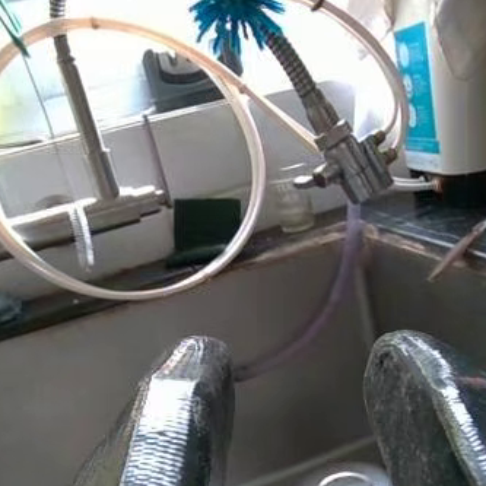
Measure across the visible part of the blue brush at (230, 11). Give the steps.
Real size ≈ 5.1 cm
Endpoints: (193, 11), (280, 11)
Apparent size = 280 − 193 = 87 px
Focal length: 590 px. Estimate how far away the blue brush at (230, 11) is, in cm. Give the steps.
Distance = focal length × real size / apparent size = 590 × 5.1 / 87 = 34.6 cm
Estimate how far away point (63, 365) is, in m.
0.50
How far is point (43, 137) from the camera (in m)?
0.52
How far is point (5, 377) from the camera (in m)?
0.48
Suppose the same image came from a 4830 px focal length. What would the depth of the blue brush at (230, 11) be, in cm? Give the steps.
Distance = focal length × real size / apparent size = 4830 × 5.1 / 87 = 283.1 cm
